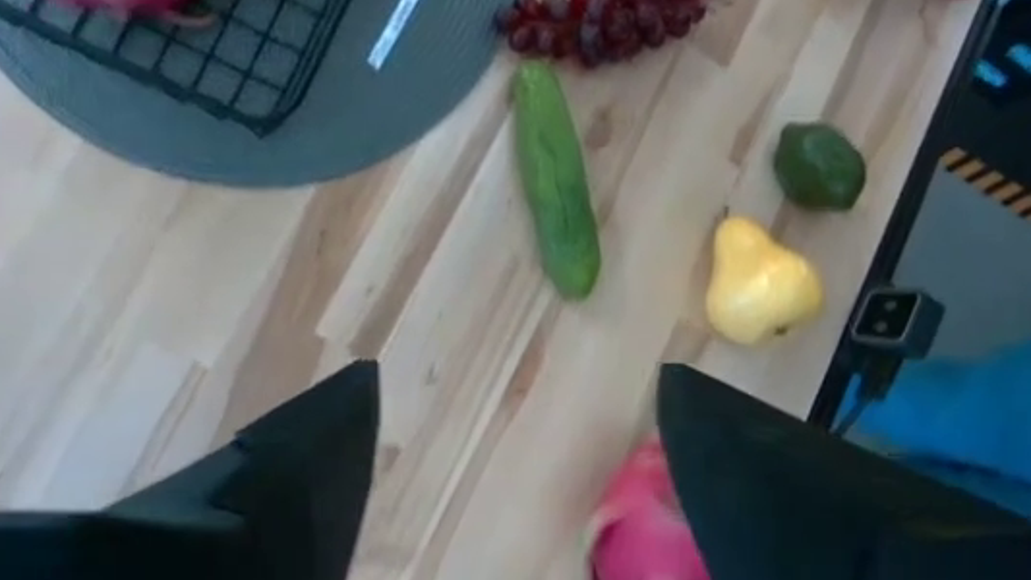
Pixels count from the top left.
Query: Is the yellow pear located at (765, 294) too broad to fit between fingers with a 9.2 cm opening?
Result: no
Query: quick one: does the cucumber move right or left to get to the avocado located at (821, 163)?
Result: right
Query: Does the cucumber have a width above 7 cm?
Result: no
